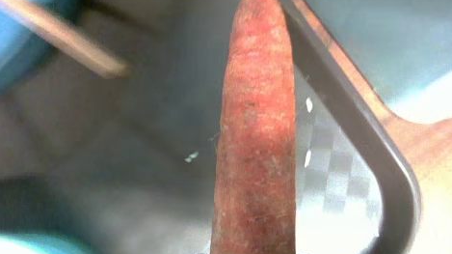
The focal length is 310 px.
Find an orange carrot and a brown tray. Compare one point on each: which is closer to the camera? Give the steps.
Orange carrot: pixel (252, 131), depth ≈ 8.7 cm
Brown tray: pixel (397, 183), depth ≈ 16.9 cm
Depths: 8.7 < 16.9
Closer: orange carrot
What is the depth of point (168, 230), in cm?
18.0
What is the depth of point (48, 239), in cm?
17.7
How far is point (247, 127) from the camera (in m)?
0.09
